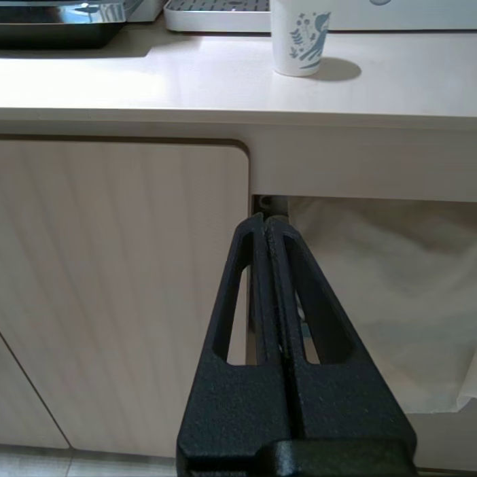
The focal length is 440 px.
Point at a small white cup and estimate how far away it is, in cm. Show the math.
Pixel: (310, 28)
Endpoints: (272, 38), (325, 38)
Size in the image = 325 − 272 = 53 px
Actual size ≈ 5.6 cm
Distance from the camera = focal length × actual size ÷ size in the image = 440 × 5.6 ÷ 53 = 46.5 cm
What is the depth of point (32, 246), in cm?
57.0
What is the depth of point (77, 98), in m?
0.454
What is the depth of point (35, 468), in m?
1.032
